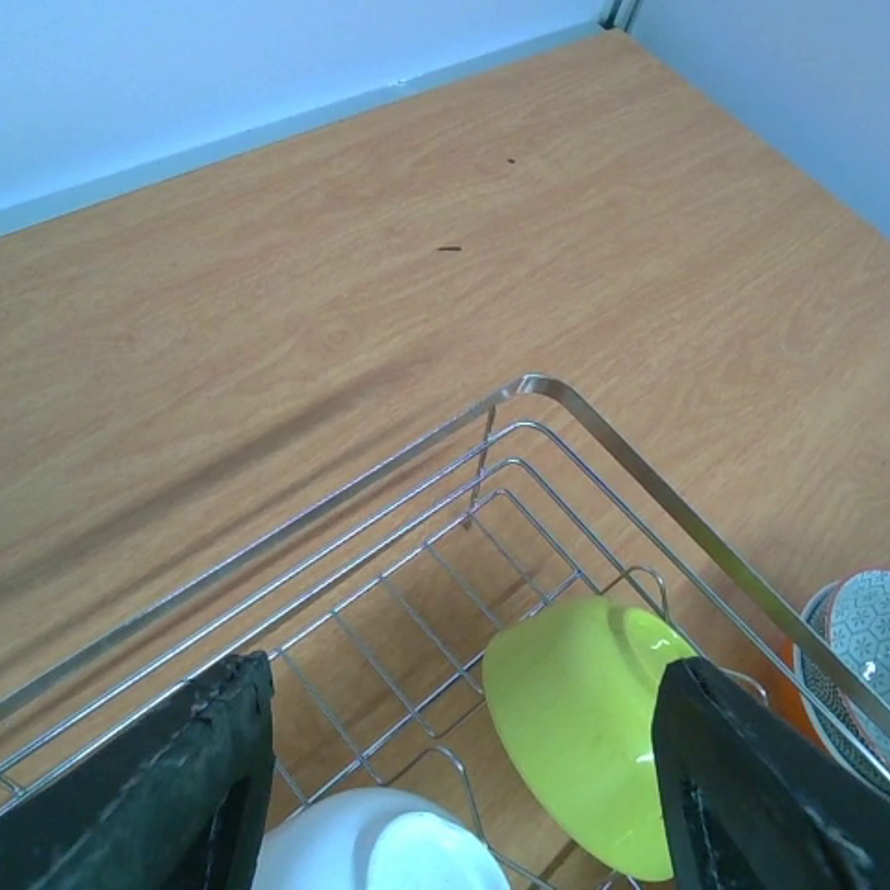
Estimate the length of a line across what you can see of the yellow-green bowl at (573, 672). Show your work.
Actual size ≈ 8.8 cm
Edges: (570, 835), (594, 597)
Size in the image = √((594 - 570)² + (835 - 597)²) = 239 px
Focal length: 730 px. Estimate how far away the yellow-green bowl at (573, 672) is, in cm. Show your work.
Depth = focal length · actual size / size in the image = 730 · 8.8 / 239 = 26.9 cm
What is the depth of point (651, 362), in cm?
51.9
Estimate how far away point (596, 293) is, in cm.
54.3
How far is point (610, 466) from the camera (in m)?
0.464
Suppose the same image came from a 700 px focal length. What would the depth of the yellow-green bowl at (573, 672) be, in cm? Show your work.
Depth = focal length · actual size / size in the image = 700 · 8.8 / 239 = 25.8 cm
